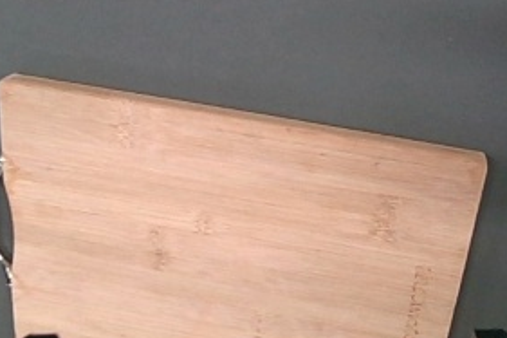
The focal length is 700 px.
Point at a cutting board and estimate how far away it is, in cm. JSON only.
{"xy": [239, 257], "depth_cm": 49.2}
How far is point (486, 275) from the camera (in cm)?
48.4
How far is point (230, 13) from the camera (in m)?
0.443
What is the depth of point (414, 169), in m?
0.448
